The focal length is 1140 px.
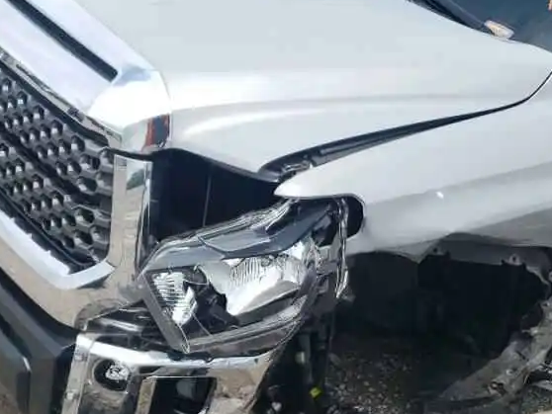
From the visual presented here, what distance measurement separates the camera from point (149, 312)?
2818 mm

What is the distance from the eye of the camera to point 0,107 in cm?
312

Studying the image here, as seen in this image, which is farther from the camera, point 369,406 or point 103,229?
point 369,406

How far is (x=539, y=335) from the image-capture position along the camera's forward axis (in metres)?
3.67

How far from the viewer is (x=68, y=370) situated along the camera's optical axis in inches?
112

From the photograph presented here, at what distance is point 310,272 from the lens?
2.89 m

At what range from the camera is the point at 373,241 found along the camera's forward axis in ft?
9.90

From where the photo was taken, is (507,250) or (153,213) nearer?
(153,213)

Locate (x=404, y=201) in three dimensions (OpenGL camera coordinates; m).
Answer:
(0.34, 0.01, -3.03)

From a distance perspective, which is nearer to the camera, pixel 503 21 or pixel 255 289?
pixel 255 289

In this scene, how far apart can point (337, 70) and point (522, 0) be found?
843mm

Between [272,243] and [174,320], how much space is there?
31 cm

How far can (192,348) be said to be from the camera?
2.83 metres

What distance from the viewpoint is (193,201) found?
294cm

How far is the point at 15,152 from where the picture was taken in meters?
3.07

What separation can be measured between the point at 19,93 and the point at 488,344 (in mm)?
1725

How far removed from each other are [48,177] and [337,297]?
0.82m

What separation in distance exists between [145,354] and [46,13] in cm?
96

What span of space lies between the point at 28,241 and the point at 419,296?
139 centimetres

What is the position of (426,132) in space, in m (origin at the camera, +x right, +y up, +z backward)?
(0.40, 0.20, -3.10)

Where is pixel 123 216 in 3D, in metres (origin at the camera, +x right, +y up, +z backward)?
(-0.37, -0.02, -2.78)
